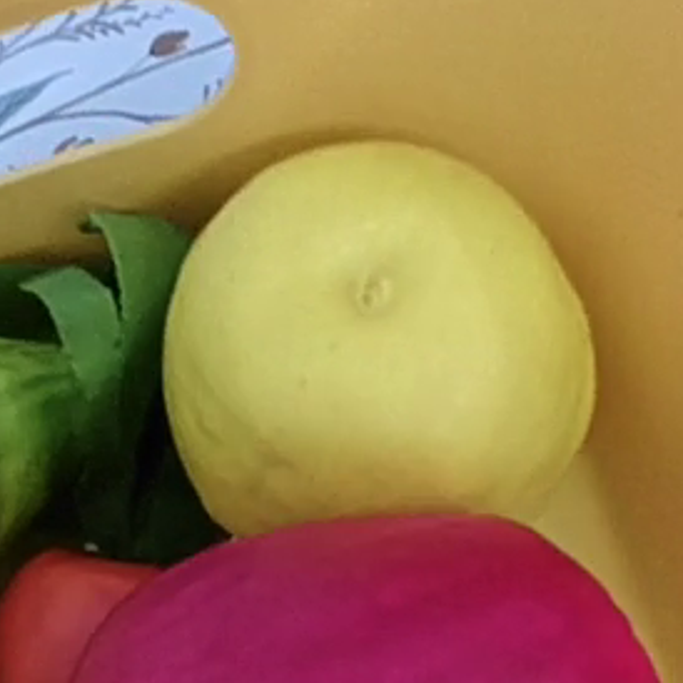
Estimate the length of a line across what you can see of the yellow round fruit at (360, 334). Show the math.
True size ≈ 6.6 cm
Endpoints: (165, 345), (589, 322)
Apparent size = sqrt((589 - 165)^2 + (345 - 322)^2) = 425 px
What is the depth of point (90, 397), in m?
0.134
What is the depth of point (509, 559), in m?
0.086
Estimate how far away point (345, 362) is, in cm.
11.6
